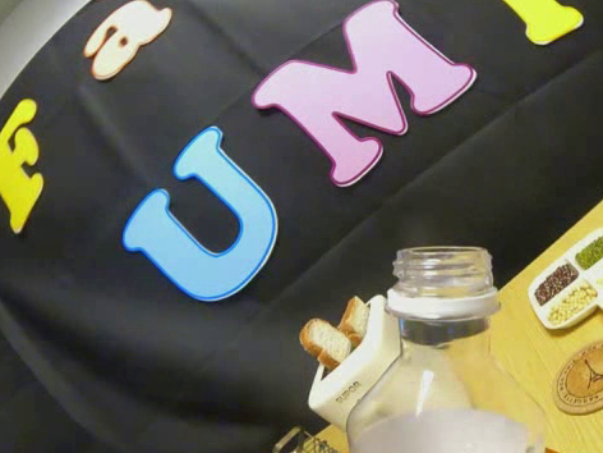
The white holder located at (351, 371) is farther from the camera than the bottle located at (446, 448) by 301 millimeters.
Between pixel (322, 343) and pixel (507, 411), the one lying at greater depth is pixel (322, 343).
The distance from the camera to the coaster located at (595, 375) is 290 millimeters.
